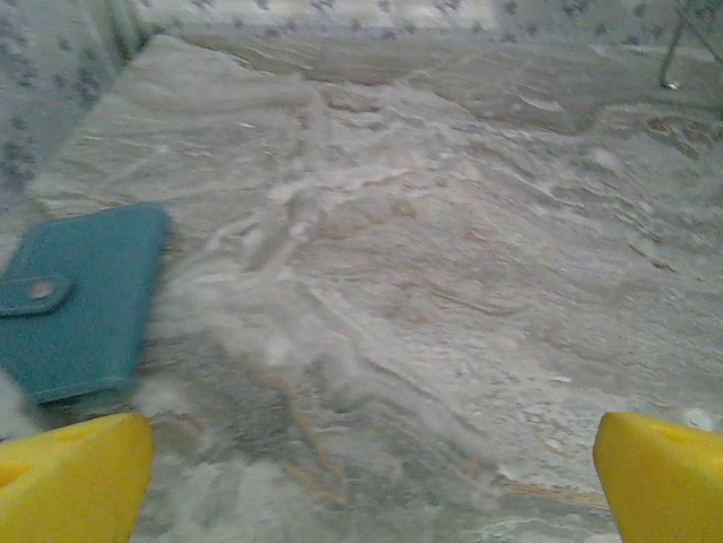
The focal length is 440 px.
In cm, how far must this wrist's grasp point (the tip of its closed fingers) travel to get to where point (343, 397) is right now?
9.4

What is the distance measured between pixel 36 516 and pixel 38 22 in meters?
0.43

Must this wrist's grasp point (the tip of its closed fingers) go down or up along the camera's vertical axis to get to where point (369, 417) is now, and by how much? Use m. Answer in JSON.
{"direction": "down", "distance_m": 0.024}

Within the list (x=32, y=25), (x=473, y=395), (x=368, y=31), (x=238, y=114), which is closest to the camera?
(x=473, y=395)

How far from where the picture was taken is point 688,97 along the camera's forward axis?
1.080 ft

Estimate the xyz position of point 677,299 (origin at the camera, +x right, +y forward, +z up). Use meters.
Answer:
(0.151, 0.214, -0.013)

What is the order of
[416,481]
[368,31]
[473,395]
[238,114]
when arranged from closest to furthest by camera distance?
[416,481] < [473,395] < [238,114] < [368,31]

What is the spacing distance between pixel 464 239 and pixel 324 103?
163 mm

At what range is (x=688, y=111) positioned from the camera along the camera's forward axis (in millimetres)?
318

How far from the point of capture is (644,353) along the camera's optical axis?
19.6 centimetres

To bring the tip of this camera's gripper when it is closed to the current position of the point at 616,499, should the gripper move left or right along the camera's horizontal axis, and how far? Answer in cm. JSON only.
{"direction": "right", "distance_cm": 4.8}

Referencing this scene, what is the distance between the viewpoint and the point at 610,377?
0.19m

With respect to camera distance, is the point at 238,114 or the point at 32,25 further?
the point at 32,25

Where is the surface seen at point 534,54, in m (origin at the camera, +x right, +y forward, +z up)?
(0.144, 0.376, 0.186)

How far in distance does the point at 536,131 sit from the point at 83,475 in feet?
1.02

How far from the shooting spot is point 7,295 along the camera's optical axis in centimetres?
19.9

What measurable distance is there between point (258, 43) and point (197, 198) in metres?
0.21

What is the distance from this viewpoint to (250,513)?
158 mm

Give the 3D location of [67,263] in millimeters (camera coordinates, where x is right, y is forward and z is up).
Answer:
(-145, 212, 4)

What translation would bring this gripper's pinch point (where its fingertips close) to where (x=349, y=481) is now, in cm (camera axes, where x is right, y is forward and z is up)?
(-0.8, 7.1, -4.3)

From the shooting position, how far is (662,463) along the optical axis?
7.3 centimetres

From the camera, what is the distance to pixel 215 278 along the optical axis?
0.740 feet

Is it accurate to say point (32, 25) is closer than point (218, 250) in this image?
No

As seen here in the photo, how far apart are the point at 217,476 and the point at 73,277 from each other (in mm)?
116

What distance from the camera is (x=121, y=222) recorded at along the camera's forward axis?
22.6cm

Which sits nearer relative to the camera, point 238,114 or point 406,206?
point 406,206

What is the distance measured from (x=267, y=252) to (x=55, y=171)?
6.45 inches
